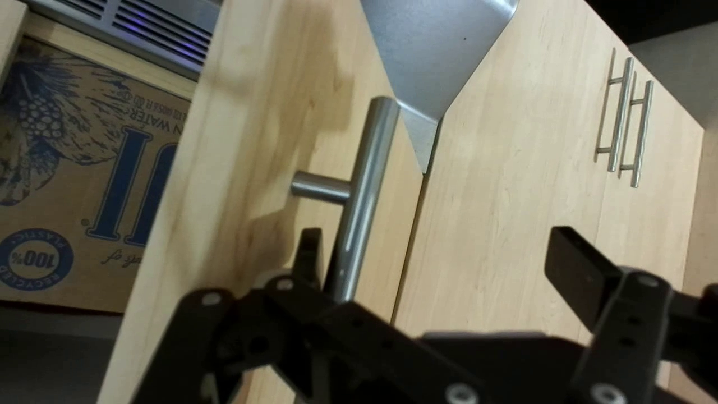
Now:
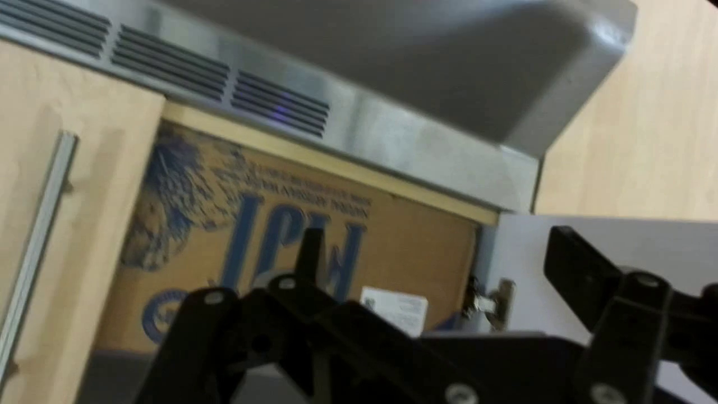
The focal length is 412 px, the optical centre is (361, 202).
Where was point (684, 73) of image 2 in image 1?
[562, 59]
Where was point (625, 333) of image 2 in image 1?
on the gripper
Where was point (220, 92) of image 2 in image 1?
[100, 9]
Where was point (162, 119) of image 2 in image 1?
[23, 33]
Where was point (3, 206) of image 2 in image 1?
out of view
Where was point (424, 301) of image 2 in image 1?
hidden
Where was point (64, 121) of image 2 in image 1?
out of view
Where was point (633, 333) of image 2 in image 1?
on the gripper
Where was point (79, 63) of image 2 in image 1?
out of view
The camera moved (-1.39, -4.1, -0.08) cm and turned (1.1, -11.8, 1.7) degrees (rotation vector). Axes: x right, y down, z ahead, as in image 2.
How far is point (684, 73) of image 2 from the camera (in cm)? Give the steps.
Match in image 1: (562, 59)
Lens distortion: small
Without the rotation = (562, 59) rotated by (-1.1, 11.8, -1.7) degrees = (673, 41)
Parallax in y = 41 - 73 = -32 px
Pixels from centre = 41 - 202 = -161 px
Depth = (focal length · move down - pixels from centre · move ahead) / parallax = (412 · (-4.1) - (-161) · (-0.08)) / (-32) = (-1689.2 - 12.88) / (-32) = -1702.08 / (-32) = 53.2 cm
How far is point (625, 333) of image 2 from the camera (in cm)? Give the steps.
Match in image 1: it moves with the camera, so can't triangulate
Depth by eye ≈ 8.9 cm
